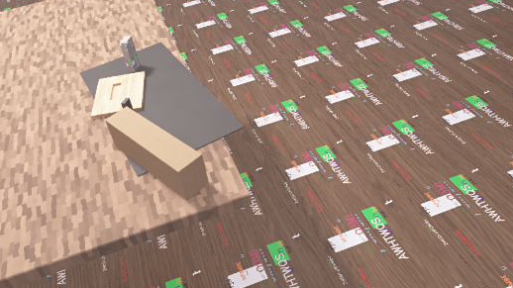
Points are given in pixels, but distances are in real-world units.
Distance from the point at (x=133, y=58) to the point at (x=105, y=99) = 13.7 centimetres
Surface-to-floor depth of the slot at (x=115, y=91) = 0.7 centimetres
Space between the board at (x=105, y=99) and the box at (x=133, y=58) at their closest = 1.7 centimetres
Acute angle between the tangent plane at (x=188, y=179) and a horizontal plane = 90°
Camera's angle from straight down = 48°
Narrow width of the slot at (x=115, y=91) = 2.2 centimetres
